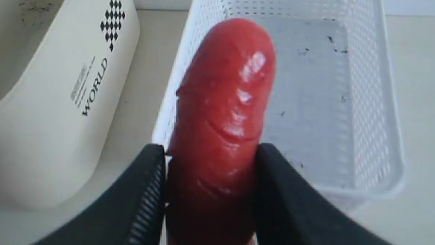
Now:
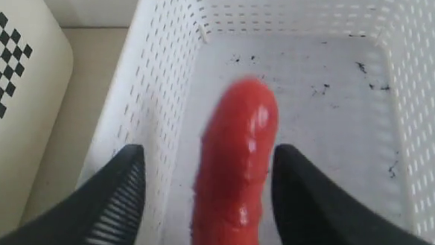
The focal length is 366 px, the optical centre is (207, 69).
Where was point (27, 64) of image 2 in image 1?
[122, 23]
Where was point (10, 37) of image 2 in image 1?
[117, 4]
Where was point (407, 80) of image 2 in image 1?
[356, 44]
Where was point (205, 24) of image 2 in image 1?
[230, 8]
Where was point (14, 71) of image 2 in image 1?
[117, 25]
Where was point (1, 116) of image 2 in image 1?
[111, 50]
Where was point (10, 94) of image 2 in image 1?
[115, 39]
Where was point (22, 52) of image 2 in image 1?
[121, 15]
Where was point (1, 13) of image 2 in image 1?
out of view
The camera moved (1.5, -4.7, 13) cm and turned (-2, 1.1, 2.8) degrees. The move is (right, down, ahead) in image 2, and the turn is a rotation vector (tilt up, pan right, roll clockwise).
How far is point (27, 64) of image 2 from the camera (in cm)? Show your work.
Match in image 1: (122, 23)
Lens distortion: small
Without the rotation = (122, 23) rotated by (2, -1.1, -2.8) degrees = (112, 14)
Shift in x = 112 - 27 = 85 px
Pixels from centre = 112 - 207 = -95 px
Depth = (focal length * move right - pixels from centre * move ahead) / shift = (366 * 1.5 - (-95) * 13) / 85 = (549 - (-1235)) / 85 = 1784 / 85 = 21.0 cm
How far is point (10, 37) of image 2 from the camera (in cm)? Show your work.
Match in image 1: (117, 4)
Lens distortion: small
Without the rotation = (117, 4) rotated by (2, -1.1, -2.8) degrees = (105, -5)
Shift in x = 105 - 10 = 95 px
Pixels from centre = 105 - 207 = -102 px
Depth = (focal length * move right - pixels from centre * move ahead) / shift = (366 * 1.5 - (-102) * 13) / 95 = (549 - (-1326)) / 95 = 1875 / 95 = 19.7 cm
